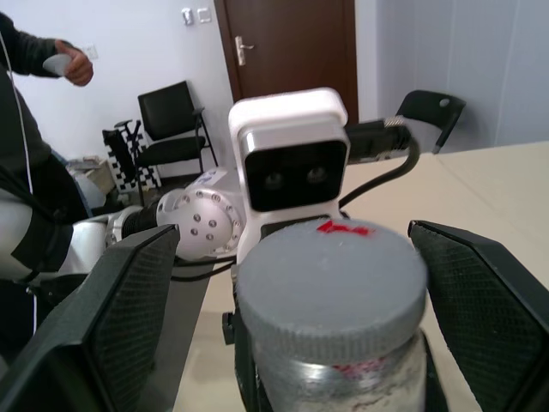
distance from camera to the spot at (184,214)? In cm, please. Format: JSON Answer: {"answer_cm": 24.4}
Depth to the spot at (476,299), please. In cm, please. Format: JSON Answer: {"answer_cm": 7.1}
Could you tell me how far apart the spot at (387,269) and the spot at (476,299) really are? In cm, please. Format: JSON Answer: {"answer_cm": 1.9}
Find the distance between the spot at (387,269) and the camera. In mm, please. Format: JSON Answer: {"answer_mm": 81}
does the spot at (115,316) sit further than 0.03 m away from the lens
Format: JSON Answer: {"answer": true}
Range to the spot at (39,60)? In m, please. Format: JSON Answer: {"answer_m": 0.880}
